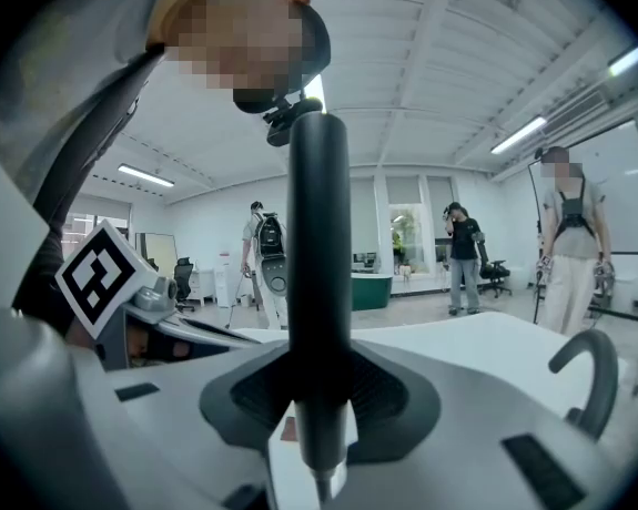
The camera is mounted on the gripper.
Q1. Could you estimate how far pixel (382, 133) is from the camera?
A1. approx. 7.5 ft

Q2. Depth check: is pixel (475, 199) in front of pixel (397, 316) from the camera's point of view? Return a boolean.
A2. false

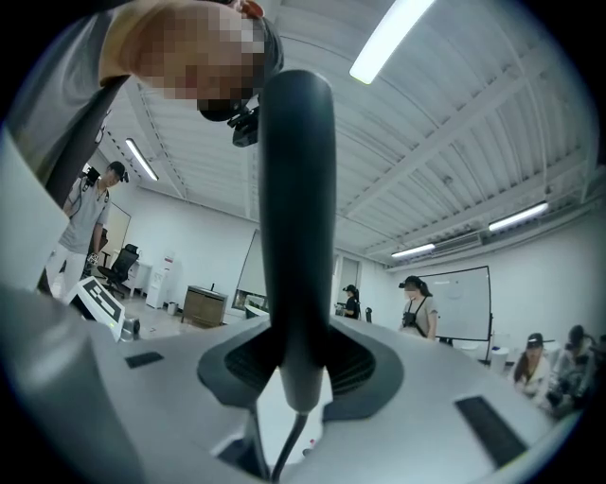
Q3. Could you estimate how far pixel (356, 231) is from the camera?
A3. approx. 11.1 ft

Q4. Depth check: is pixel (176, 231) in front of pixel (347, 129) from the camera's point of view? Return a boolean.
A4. false

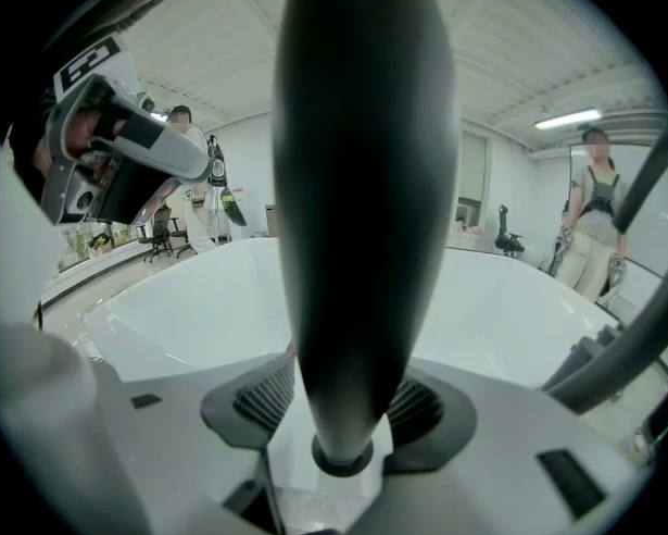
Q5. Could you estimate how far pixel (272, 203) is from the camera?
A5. approx. 10.2 ft

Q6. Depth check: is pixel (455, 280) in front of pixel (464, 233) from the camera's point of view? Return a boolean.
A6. true

